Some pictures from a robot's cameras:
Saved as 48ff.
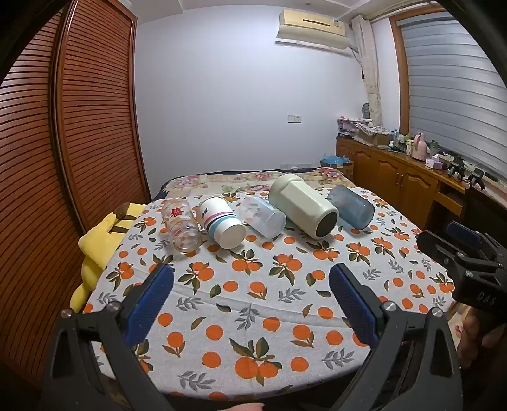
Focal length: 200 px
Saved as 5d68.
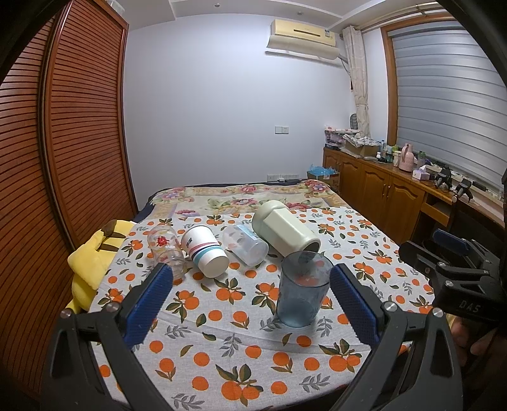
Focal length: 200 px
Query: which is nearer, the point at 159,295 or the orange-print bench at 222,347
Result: The point at 159,295.
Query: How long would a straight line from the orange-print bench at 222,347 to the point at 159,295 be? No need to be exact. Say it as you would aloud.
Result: One hundred seventy-eight millimetres.
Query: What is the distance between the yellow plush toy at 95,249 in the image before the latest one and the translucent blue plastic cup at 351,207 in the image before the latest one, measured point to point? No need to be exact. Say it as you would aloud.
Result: Six hundred sixty-eight millimetres.
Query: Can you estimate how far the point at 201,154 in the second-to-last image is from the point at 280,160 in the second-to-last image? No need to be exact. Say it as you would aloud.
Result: Nine hundred sixty-four millimetres.
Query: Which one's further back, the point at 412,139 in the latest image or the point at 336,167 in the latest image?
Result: The point at 336,167 in the latest image.
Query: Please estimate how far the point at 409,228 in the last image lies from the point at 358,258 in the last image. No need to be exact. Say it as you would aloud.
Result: One thousand two hundred sixty-one millimetres.
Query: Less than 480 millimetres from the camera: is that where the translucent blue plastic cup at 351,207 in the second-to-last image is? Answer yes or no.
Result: Yes.
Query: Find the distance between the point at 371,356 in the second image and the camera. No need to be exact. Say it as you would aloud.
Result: Forty-one millimetres.
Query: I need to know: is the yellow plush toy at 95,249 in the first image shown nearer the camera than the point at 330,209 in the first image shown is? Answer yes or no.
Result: No.
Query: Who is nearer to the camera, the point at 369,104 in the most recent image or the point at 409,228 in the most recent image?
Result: The point at 409,228 in the most recent image.
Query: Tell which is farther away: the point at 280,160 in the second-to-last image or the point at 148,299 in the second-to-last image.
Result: The point at 280,160 in the second-to-last image.
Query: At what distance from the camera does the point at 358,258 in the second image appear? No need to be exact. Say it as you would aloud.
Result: Three hundred seventy-one millimetres.
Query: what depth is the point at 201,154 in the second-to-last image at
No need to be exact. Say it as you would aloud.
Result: Two thousand one hundred ninety-three millimetres.
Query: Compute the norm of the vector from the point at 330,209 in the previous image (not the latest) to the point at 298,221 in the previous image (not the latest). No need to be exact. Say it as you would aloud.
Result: Sixty-four millimetres.
